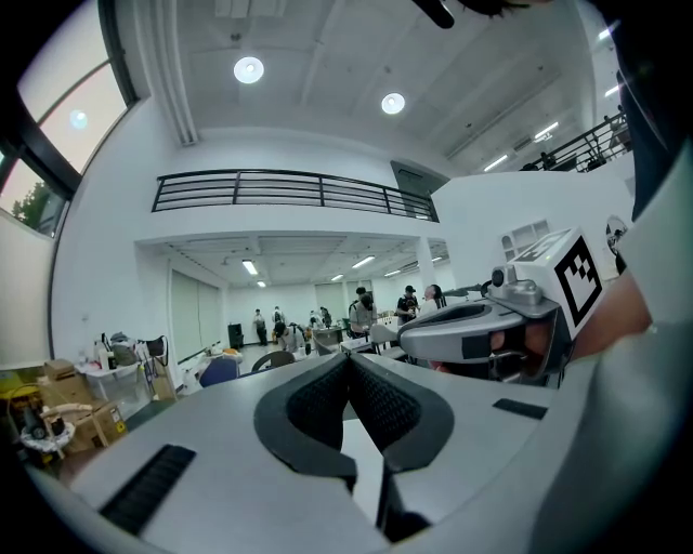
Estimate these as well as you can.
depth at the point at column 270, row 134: 3181 millimeters
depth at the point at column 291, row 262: 5191 millimeters
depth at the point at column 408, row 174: 6974 millimeters
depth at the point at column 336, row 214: 3142 millimeters
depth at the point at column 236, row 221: 2379 millimeters
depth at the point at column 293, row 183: 3169 millimeters
